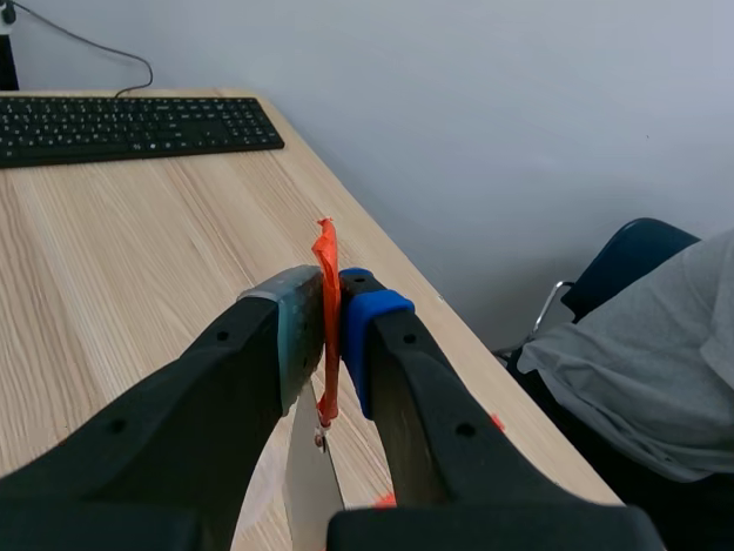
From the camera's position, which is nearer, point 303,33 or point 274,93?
point 303,33

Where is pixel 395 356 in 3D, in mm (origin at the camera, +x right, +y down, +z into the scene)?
(5, 15, 85)

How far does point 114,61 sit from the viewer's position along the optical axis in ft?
2.509

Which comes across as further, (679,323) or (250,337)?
(679,323)

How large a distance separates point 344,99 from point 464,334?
0.452m

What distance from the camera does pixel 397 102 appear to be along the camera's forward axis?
773 mm

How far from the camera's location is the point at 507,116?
772mm

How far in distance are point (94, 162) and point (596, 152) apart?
776 mm

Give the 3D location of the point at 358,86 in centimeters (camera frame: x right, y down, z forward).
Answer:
(-1.4, -31.4, 76.0)

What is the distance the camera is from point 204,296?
0.479 meters

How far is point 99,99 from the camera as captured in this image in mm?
595

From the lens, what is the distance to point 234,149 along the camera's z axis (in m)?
0.646

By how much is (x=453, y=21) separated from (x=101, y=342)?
63.4 cm

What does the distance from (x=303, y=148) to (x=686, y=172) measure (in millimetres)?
680

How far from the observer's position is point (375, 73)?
74.4 cm

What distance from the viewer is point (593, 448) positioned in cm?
73.7

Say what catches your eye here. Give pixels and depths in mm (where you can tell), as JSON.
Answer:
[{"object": "orange strip", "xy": [329, 314], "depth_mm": 121}, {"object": "plate", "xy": [307, 482]}]

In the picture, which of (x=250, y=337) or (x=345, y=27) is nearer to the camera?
(x=250, y=337)
